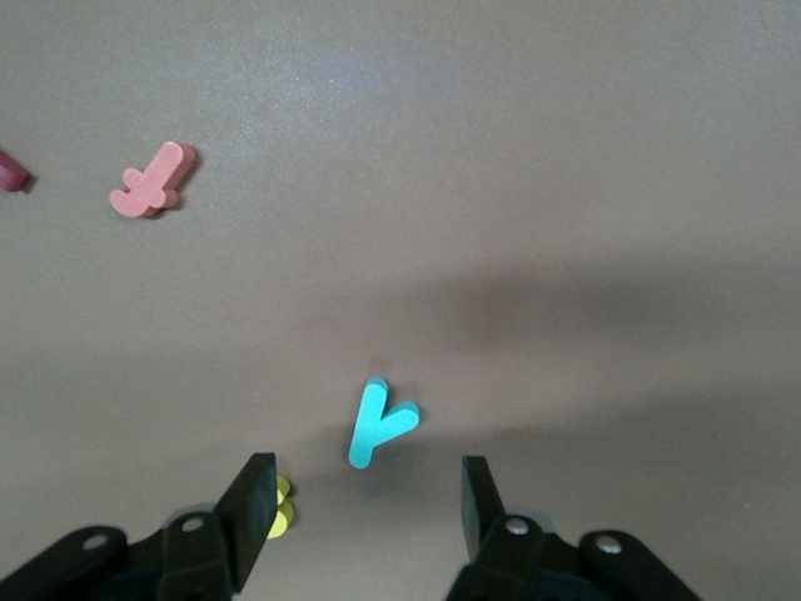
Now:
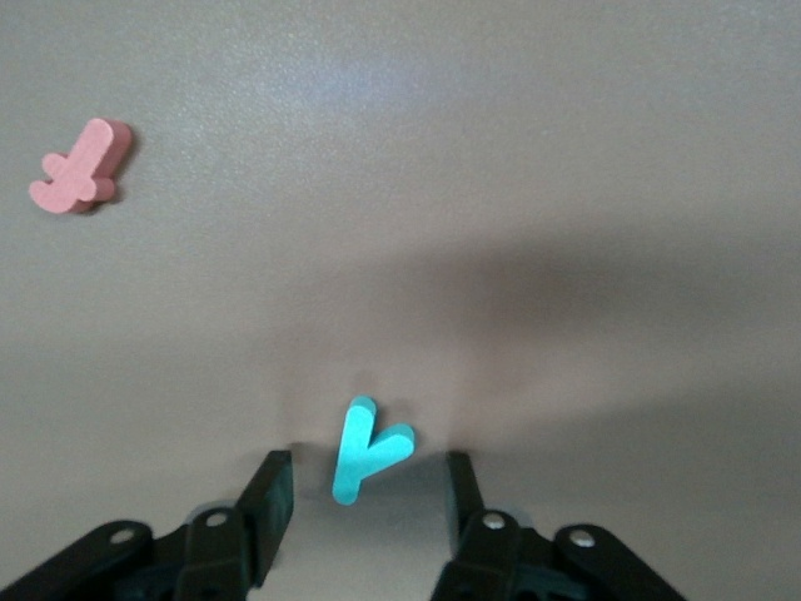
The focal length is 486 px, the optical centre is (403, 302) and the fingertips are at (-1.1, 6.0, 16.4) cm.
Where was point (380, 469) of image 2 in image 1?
[391, 438]
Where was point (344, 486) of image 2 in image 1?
[359, 452]
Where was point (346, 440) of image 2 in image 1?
[362, 413]
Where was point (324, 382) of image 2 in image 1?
[345, 365]
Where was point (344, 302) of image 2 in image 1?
[365, 298]
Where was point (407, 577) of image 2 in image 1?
[414, 533]
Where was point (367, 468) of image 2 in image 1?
[379, 437]
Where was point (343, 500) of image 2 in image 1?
[358, 464]
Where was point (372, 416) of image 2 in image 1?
[385, 393]
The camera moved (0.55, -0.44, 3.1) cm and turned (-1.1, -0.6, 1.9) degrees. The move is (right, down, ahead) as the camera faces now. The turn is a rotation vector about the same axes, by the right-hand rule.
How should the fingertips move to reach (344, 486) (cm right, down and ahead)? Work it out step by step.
Match in image 1: (359, 452)
Lens distortion: small
Corrected for the turn = (359, 452) rotated by (1.1, 0.6, -1.9) degrees = (369, 443)
Disparity in y = 443 − 486 = -43 px
Pixels from centre = 443 − 302 = 141 px
Depth = (focal length × move down − pixels from centre × move ahead) ÷ disparity = (486 × (-0.44) − 141 × 3.1) ÷ (-43) = (-213.84 − 437.1) ÷ (-43) = -650.94 ÷ (-43) = 15.1 cm
Right of the camera = (x − centre x) × depth ÷ focal length = (344 − 403) × 15.1 ÷ 486 = -1.8 cm
Down from the camera = (y − centre y) × depth ÷ focal length = (486 − 302) × 15.1 ÷ 486 = 5.7 cm
From the fingertips = (right, down, depth) − fingertips = (-1.8, 5.7, 15.1) − (-1.1, 6.0, 16.4) = (-0.7, -0.3, -1.3) cm
Between the fingers? yes
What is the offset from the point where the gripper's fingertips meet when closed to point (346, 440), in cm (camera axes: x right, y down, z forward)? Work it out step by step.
Match in image 1: (362, 413)
Lens distortion: small
Corrected for the turn = (362, 413) rotated by (1.1, 0.6, -1.9) degrees = (371, 404)
Disparity in y = 404 − 440 = -36 px
Pixels from centre = 404 − 302 = 102 px
Depth = (focal length × move down − pixels from centre × move ahead) ÷ disparity = (486 × (-0.44) − 102 × 3.1) ÷ (-36) = (-213.84 − 316.2) ÷ (-36) = -530.04 ÷ (-36) = 14.7 cm
Right of the camera = (x − centre x) × depth ÷ focal length = (346 − 403) × 14.7 ÷ 486 = -1.7 cm
Down from the camera = (y − centre y) × depth ÷ focal length = (440 − 302) × 14.7 ÷ 486 = 4.2 cm
From the fingertips = (right, down, depth) − fingertips = (-1.7, 4.2, 14.7) − (-1.1, 6.0, 16.4) = (-0.6, -1.8, -1.7) cm
Between the fingers? no
